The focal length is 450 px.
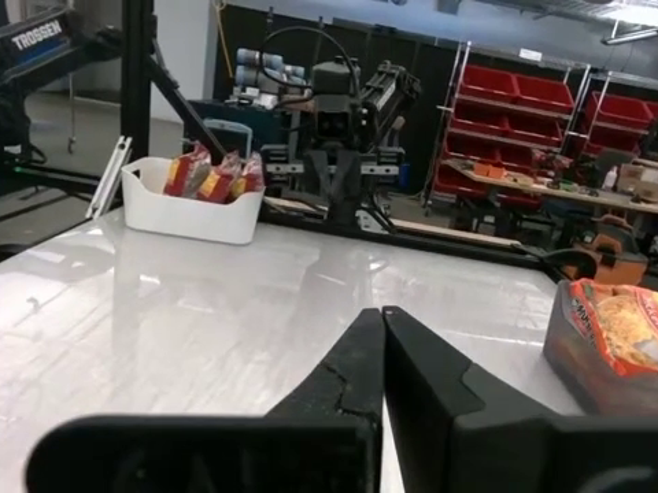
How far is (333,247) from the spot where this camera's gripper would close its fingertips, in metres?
0.585

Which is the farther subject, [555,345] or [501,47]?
[501,47]

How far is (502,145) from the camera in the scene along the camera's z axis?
4119 mm

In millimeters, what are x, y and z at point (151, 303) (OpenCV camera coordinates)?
(-177, 57, 444)

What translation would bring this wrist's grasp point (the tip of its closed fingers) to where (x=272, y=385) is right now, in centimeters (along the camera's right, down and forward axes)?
(-5.8, 9.3, 24.8)

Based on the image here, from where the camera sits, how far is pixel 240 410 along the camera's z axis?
32.6 centimetres

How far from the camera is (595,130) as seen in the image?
13.785 feet

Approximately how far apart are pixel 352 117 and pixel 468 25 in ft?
14.937

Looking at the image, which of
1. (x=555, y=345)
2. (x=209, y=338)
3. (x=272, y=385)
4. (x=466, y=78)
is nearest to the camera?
(x=272, y=385)

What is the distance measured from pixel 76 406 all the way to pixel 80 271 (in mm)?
217

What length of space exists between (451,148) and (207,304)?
4.063 m

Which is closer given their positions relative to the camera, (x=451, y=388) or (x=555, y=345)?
(x=451, y=388)

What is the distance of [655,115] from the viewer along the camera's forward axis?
13.453 feet

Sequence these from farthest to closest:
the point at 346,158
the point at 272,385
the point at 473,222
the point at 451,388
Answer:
1. the point at 473,222
2. the point at 346,158
3. the point at 272,385
4. the point at 451,388

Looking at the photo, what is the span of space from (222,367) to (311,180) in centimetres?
27.3

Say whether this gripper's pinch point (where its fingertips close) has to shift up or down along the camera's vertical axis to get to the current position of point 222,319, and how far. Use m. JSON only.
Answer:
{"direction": "down", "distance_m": 0.053}

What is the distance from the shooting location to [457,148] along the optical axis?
13.700 ft

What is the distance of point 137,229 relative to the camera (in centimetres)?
61.6

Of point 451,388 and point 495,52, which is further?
point 495,52

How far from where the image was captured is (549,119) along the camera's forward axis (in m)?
4.153

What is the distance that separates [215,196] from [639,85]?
5085 millimetres

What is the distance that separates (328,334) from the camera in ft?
1.465

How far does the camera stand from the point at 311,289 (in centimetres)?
53.5

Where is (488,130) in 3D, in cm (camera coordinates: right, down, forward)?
(148.6, -107.6, 408.6)

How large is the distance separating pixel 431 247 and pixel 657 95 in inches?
193.40

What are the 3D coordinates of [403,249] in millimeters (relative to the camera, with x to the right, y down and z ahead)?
(126, 6, 744)

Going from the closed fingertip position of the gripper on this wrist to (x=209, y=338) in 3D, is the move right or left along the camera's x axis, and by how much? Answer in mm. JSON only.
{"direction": "left", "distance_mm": 121}
